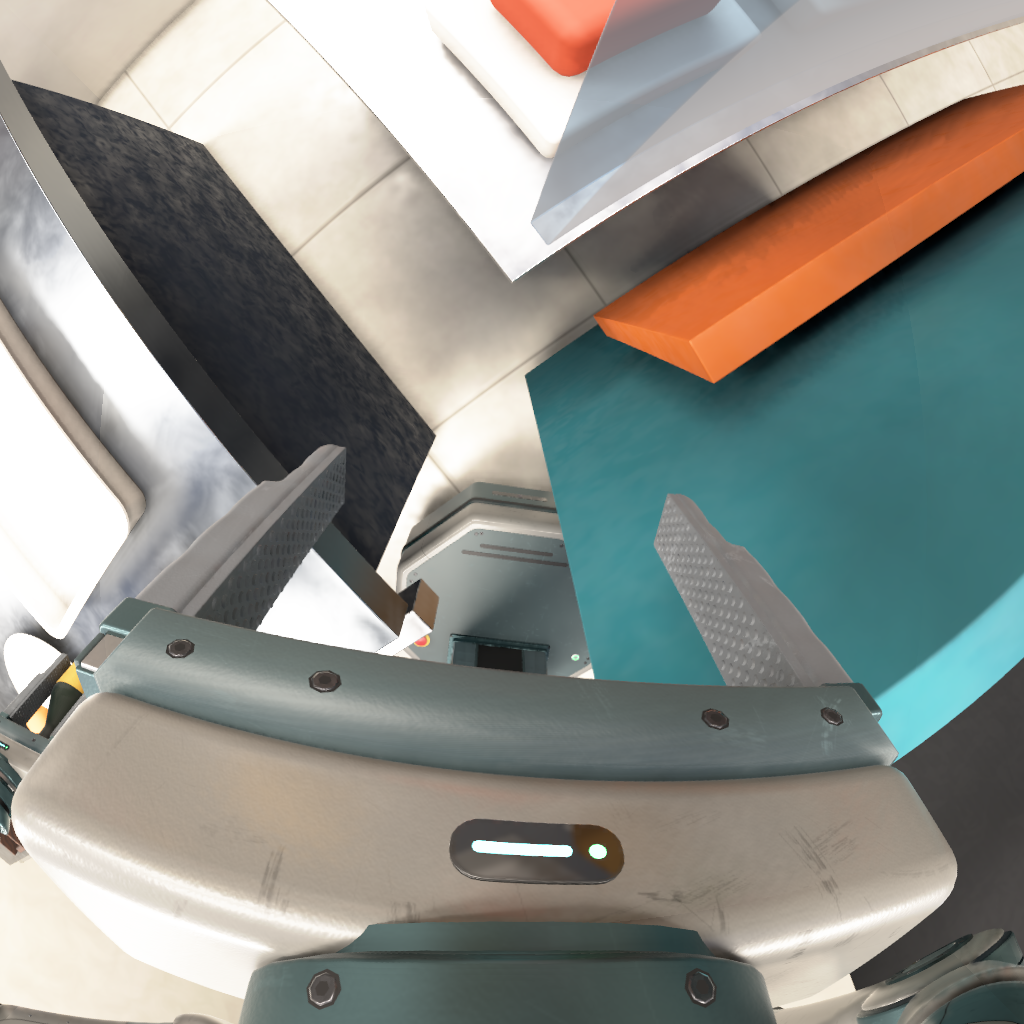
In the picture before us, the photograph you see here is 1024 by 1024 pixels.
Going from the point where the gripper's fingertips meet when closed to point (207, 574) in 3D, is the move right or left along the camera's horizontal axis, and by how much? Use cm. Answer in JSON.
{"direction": "left", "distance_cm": 6.5}

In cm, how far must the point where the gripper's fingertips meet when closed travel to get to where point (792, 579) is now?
14.9

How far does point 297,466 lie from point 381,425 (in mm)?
391

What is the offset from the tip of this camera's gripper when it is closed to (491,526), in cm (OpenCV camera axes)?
(-4.3, 3.8, 97.7)

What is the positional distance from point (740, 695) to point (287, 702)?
7.0 centimetres

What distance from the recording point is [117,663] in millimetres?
60

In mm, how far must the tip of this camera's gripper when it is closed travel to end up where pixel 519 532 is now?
985

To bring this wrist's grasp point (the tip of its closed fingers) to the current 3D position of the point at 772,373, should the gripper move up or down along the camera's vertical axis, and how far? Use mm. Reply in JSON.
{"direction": "up", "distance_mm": 117}

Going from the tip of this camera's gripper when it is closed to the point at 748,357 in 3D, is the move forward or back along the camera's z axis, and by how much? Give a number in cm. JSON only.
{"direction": "forward", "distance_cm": 16.1}

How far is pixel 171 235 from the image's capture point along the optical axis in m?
0.67

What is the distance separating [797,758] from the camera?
0.215ft

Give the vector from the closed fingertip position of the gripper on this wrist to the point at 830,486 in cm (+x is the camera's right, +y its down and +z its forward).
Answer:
(18.5, -0.9, 5.6)

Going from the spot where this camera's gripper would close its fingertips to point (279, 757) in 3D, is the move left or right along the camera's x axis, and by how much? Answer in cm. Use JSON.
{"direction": "left", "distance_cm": 2.5}

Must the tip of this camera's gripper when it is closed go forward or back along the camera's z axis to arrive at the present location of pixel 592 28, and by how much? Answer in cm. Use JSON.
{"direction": "forward", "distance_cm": 5.4}

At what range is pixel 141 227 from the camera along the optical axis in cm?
59.4

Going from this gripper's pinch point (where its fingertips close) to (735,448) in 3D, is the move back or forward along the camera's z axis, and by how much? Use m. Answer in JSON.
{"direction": "forward", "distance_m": 0.158}

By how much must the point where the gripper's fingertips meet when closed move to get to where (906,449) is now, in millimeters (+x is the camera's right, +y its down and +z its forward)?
(225, -29, 30)

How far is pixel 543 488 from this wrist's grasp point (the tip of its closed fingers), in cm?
122.3

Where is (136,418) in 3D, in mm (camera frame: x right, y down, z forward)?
(-416, -104, 476)

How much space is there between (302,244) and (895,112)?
176.8 centimetres
